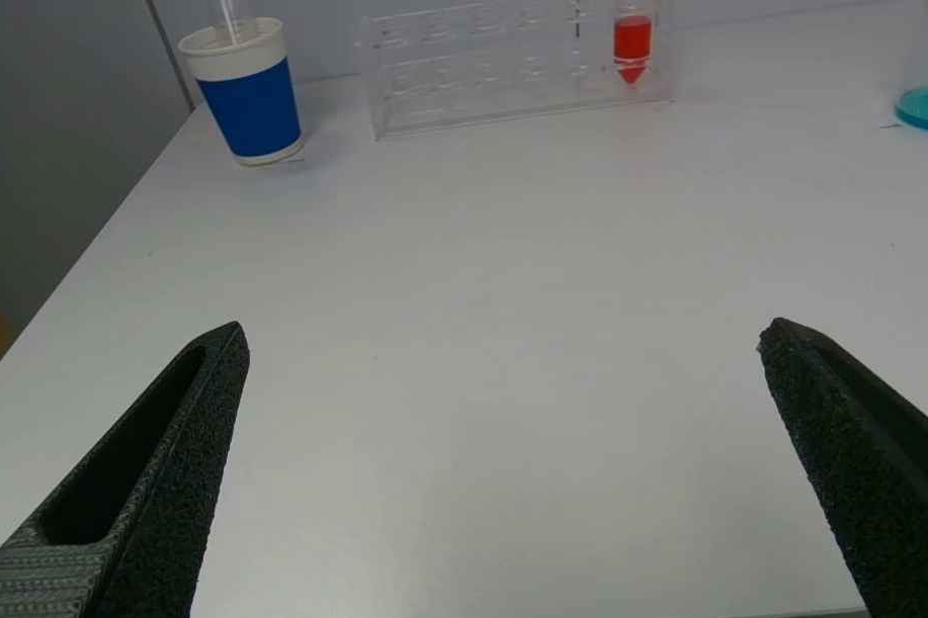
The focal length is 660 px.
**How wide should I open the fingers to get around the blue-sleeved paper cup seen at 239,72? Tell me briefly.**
Something like 2.6 in.

